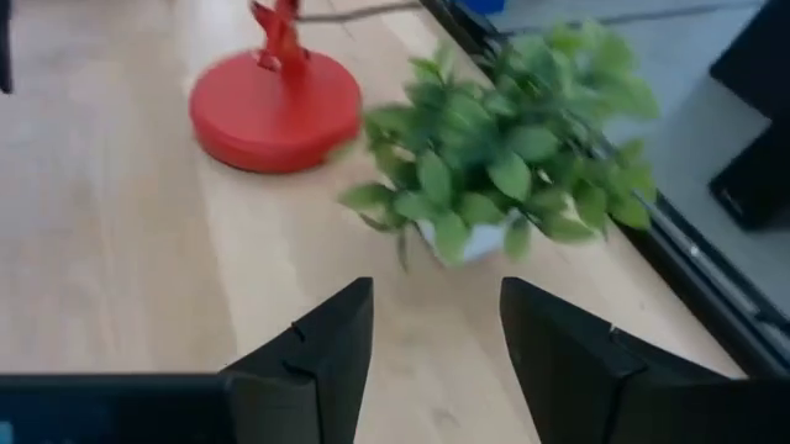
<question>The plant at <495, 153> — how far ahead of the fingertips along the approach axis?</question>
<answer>About 3.1in</answer>
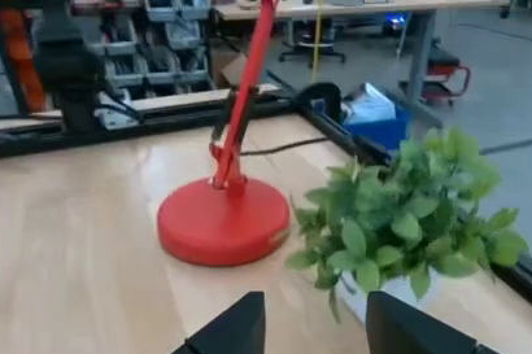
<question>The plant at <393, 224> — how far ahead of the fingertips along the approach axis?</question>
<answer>About 6.0in</answer>
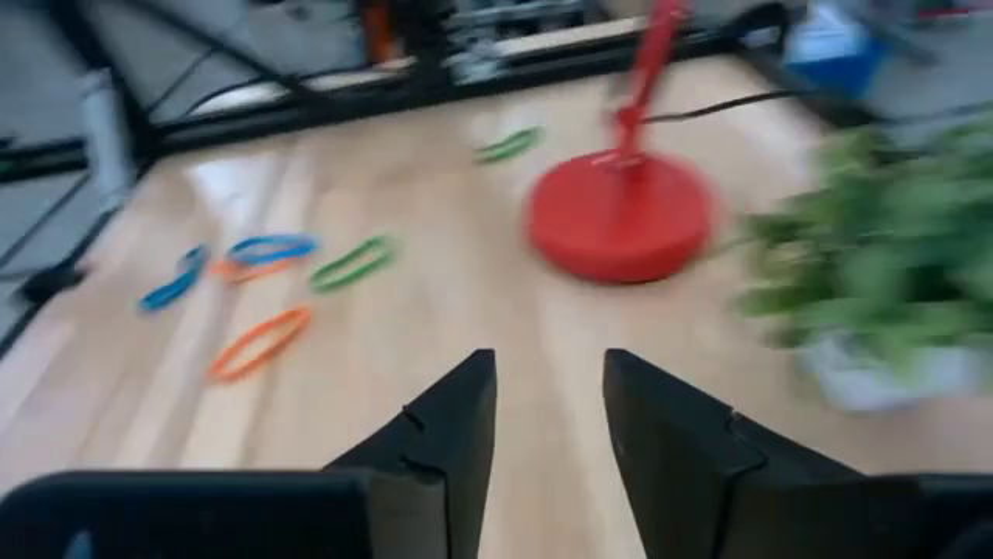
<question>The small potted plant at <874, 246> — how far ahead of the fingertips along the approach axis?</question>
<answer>About 3.4in</answer>
